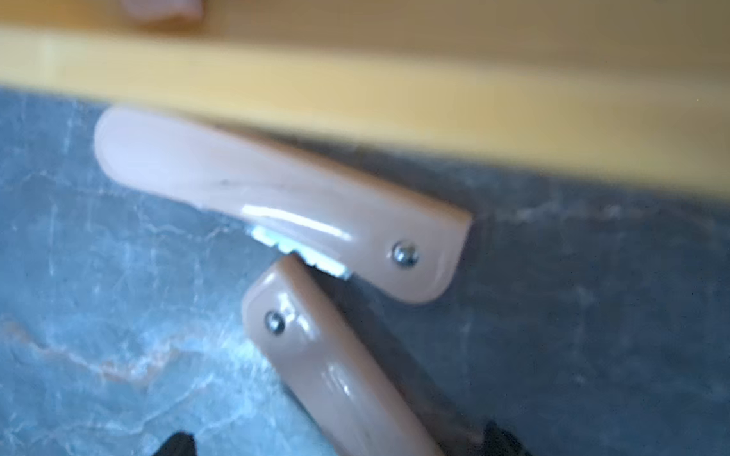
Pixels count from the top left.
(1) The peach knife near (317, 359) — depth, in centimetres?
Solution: 10.3
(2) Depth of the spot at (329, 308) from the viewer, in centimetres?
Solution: 10.5
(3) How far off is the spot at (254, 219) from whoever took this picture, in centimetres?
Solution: 10.1
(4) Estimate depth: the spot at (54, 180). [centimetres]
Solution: 12.7
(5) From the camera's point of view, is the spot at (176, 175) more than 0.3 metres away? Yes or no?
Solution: no
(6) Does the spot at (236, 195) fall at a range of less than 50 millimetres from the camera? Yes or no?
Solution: no
